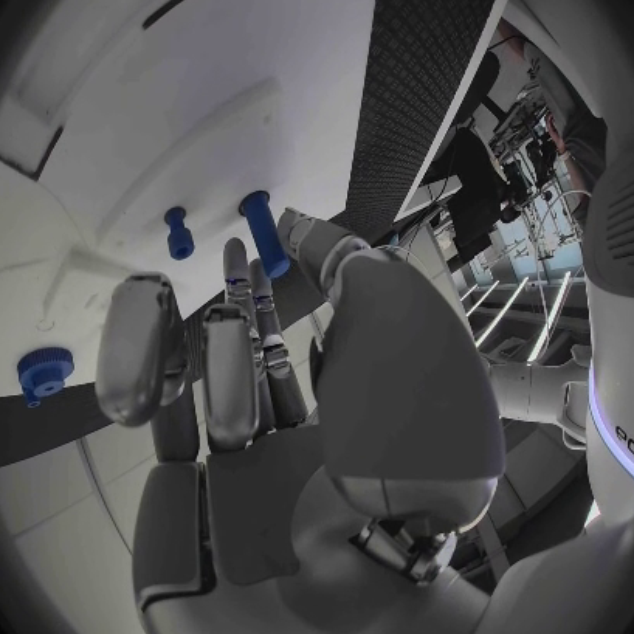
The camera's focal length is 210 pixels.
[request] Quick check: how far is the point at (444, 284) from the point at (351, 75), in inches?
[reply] 53.6 inches.
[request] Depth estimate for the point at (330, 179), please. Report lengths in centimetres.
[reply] 16.0 centimetres.
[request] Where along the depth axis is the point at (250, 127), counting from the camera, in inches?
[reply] 3.2 inches.
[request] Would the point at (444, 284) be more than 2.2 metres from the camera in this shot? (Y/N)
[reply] N.
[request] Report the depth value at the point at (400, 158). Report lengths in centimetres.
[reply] 19.4 centimetres.
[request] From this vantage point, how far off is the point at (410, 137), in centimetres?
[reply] 16.3 centimetres.
